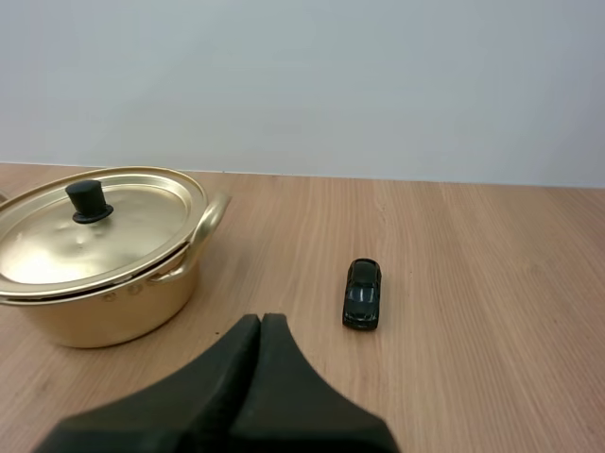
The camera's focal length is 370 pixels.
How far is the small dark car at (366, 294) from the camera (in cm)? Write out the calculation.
Real size ≈ 2.6 cm
Endpoints: (345, 292), (379, 296)
Apparent size = √((379 - 345)² + (296 - 292)²) = 34 px
Depth = focal length × real size / apparent size = 370 × 2.6 / 34 = 28.3 cm
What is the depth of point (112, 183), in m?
0.33
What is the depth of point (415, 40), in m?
0.39
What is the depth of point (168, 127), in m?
0.48
